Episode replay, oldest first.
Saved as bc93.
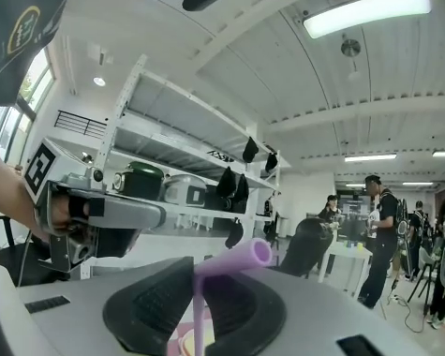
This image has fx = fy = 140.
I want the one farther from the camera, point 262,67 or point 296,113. point 296,113
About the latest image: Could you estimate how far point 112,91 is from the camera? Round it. 416 cm
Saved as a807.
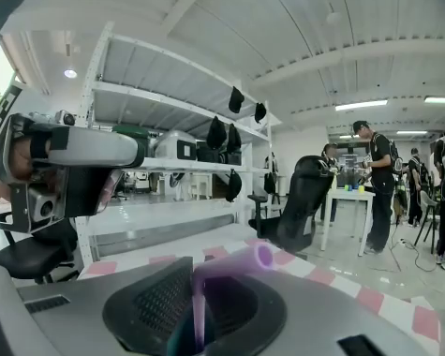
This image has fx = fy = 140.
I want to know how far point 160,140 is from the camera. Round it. 101 cm
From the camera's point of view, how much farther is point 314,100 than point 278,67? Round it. 91 cm
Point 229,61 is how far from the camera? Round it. 200 cm
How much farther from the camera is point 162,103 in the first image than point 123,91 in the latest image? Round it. 43 cm
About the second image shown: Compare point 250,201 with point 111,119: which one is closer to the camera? point 111,119
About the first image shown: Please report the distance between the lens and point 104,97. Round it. 426 cm
